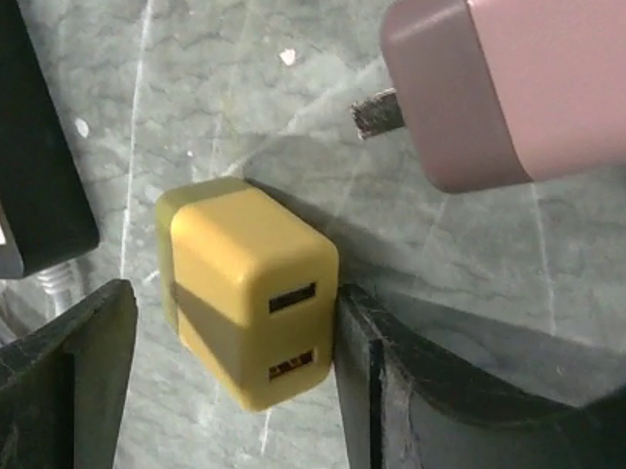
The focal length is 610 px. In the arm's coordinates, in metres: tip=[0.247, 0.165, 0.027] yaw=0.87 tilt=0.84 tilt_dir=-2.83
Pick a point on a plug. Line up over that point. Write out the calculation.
Plug: at (249, 273)
Going straight down, the gripper lands at: (245, 287)
Gap right in the image ≈ 0.016 m
Gap up in the image ≈ 0.018 m
Image right, in the arm's axes = (cos(yaw), sin(yaw)) = (cos(0.87), sin(0.87)) = (0.645, 0.764)
Image up, in the arm's axes = (-sin(yaw), cos(yaw)) = (-0.764, 0.645)
Move = gap right × image right + gap up × image up = 0.016 × (0.645, 0.764) + 0.018 × (-0.764, 0.645) = (-0.003, 0.024) m
New position = tip + move = (0.247, 0.165) + (-0.003, 0.024) = (0.244, 0.189) m
Length of the move = √((-0.003)² + 0.024²) = 0.024 m
Already lined up (within 0.02 m)? 0.024 ≥ 0.02, so no
